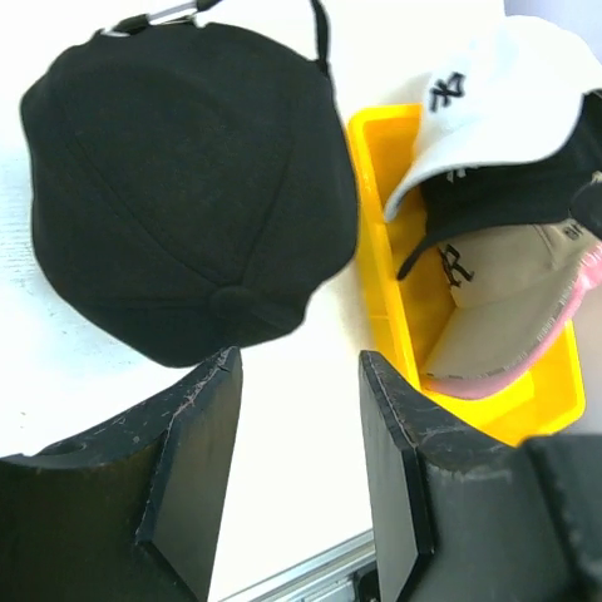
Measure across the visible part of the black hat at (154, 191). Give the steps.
Real size ≈ 14.5 cm
Opposite edges: (33, 203), (352, 173)
Size in pixels = sqrt((352 - 33)^2 + (203 - 173)^2) = 320 px
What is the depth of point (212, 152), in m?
0.178
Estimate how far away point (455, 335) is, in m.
0.463
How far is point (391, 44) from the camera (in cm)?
52.2
